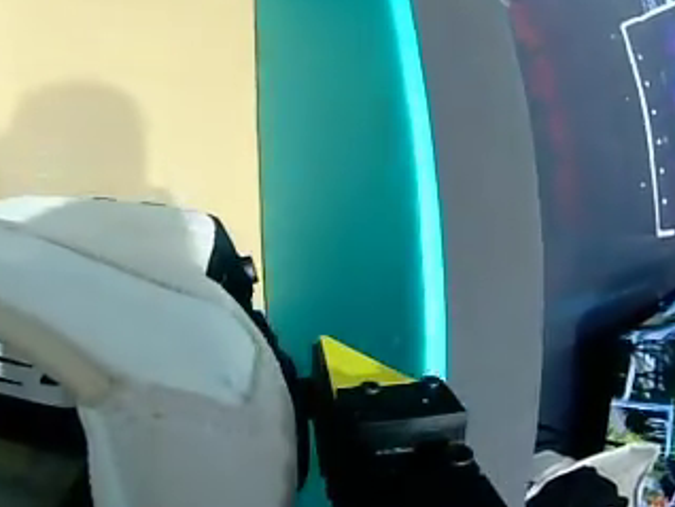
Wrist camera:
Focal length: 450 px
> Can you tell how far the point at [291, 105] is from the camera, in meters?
0.210 meters.
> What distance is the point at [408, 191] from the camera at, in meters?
0.141 meters.
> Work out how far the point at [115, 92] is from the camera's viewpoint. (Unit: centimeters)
21.0 centimeters.
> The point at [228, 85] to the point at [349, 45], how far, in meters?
0.106 meters.
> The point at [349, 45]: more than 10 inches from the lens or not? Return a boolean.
False
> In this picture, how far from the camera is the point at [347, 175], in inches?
6.8 inches.
